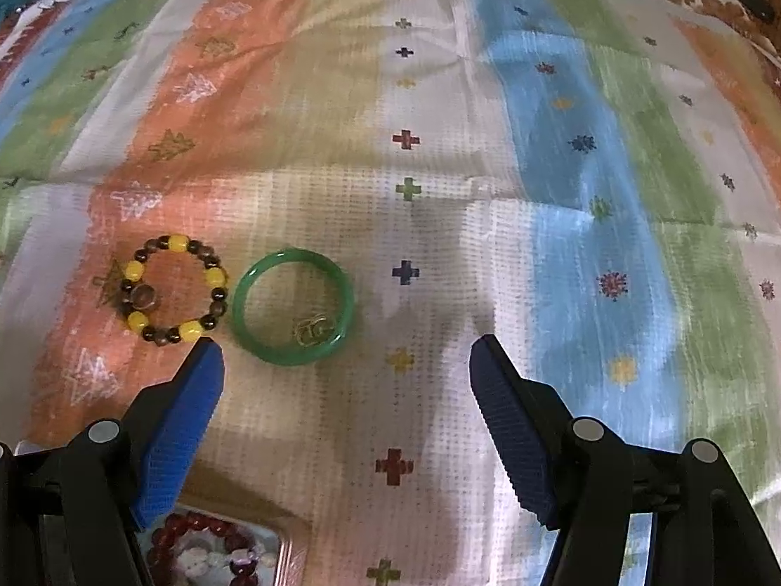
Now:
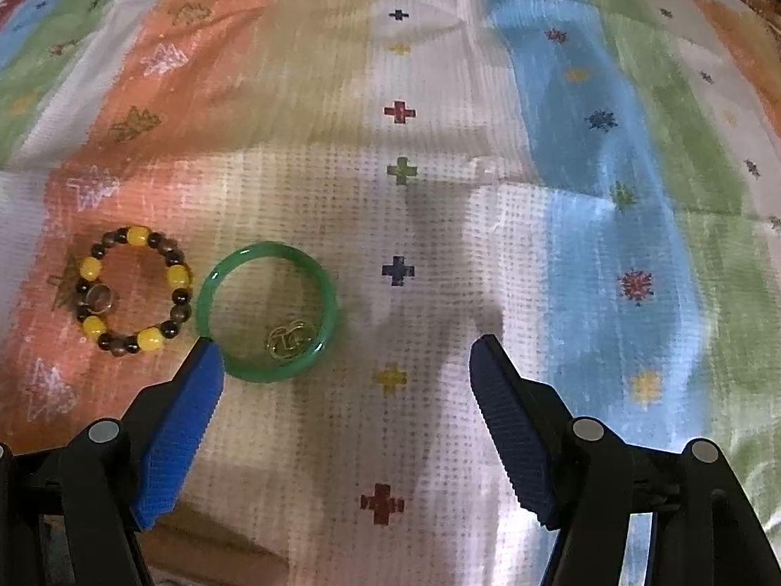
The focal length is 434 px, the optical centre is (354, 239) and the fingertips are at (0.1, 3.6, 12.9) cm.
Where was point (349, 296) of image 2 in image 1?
[363, 293]
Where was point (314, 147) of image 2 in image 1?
[334, 168]
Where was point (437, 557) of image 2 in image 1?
[443, 512]
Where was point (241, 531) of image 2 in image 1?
[269, 496]
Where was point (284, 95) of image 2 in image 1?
[304, 124]
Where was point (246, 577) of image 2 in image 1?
[274, 537]
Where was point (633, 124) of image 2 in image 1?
[612, 146]
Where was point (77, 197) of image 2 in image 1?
[121, 208]
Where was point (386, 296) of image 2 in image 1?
[395, 294]
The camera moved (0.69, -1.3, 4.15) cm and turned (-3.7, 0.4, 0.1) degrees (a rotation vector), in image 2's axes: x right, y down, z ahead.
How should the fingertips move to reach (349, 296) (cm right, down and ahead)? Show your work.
Match in image 1: (363, 293)
Lens distortion: small
Corrected for the turn = (363, 293) rotated by (3.7, -0.4, -0.1) degrees = (360, 265)
Shift in y = 265 - 296 = -31 px
Pixels from centre = 265 - 239 = 26 px
Depth = (focal length · move down - pixels from centre · move ahead) / shift = (434 · (-1.3) - 26 · 4.15) / (-31) = (-564.2 - 107.9) / (-31) = -672.1 / (-31) = 21.7 cm
Right of the camera = (x - centre x) · depth / focal length = (349 - 354) · 21.7 / 434 = -0.2 cm
Down from the camera = (y - centre y) · depth / focal length = (296 - 239) · 21.7 / 434 = 2.8 cm
Offset = (right, down, depth) - fingertips = (-0.2, 2.8, 21.7) - (0.1, 3.6, 12.9) = (-0.3, -0.8, 8.8) cm
Between the fingers? no
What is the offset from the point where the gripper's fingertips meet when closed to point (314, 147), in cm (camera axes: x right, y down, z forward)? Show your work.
Match in image 1: (334, 168)
Lens distortion: small
Corrected for the turn = (334, 168) rotated by (3.7, -0.4, -0.1) degrees = (331, 139)
Shift in x = 331 - 314 = 17 px
Pixels from centre = 331 - 354 = -23 px
Depth = (focal length · move right - pixels from centre · move ahead) / shift = (434 · 0.69 - (-23) · 4.15) / 17 = (299.46 - (-95.45)) / 17 = 394.91 / 17 = 23.2 cm
Right of the camera = (x - centre x) · depth / focal length = (314 - 354) · 23.2 / 434 = -2.1 cm
Down from the camera = (y - centre y) · depth / focal length = (147 - 239) · 23.2 / 434 = -4.9 cm
Offset = (right, down, depth) - fingertips = (-2.1, -4.9, 23.2) - (0.1, 3.6, 12.9) = (-2.2, -8.5, 10.3) cm
Between the fingers? no
